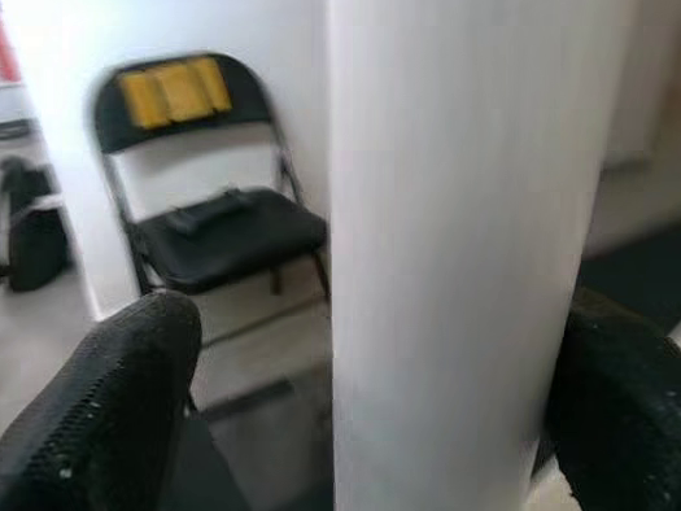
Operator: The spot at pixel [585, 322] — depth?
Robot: 7.9cm
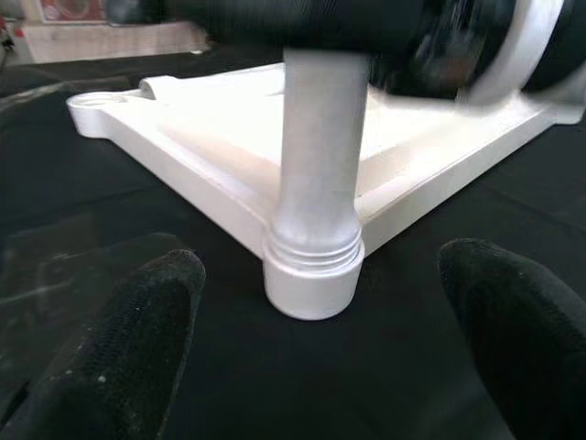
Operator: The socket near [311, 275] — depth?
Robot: 17.2cm
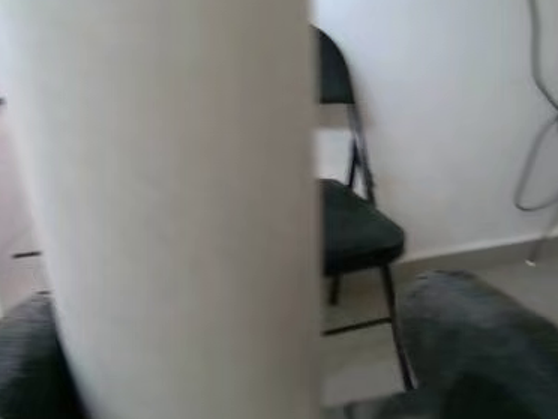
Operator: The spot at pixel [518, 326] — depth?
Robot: 7.9cm
